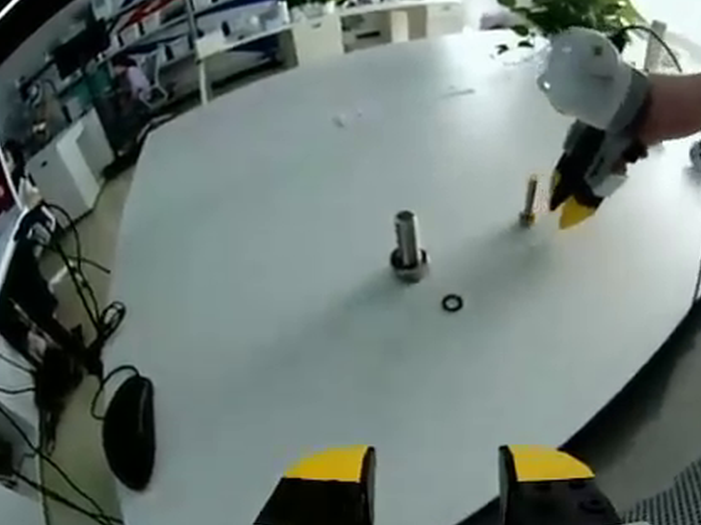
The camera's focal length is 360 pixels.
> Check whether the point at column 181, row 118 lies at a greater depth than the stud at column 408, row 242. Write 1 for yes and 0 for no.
1
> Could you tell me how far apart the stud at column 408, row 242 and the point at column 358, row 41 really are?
4612 mm.
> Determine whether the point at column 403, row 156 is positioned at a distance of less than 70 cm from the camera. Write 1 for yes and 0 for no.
1
